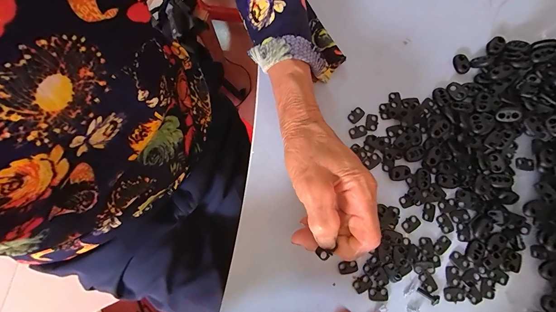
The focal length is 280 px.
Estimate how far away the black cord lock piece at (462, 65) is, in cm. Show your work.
Edge pixels: (461, 53), (461, 74)
Real span ≈ 2.2 cm
Span in the image = 74 − 53 = 21 px
Depth = focal length × real span / span in the image = 280 × 2.2 / 21 = 29.3 cm
